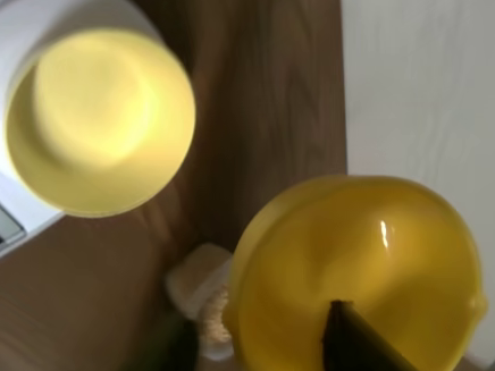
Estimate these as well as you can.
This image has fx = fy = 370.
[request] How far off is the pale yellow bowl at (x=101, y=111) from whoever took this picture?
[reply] 259 mm
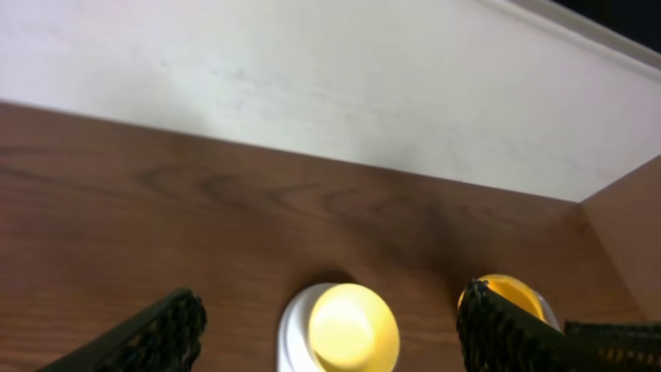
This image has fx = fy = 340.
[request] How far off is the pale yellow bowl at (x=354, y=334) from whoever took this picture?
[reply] 447 mm
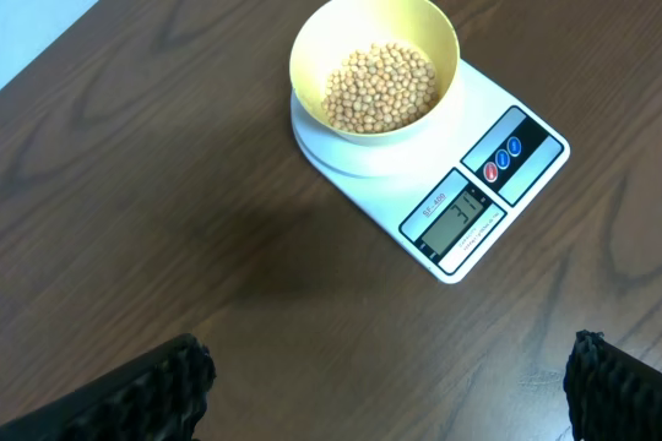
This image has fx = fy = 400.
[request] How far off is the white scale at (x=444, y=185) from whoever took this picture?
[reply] 313 mm
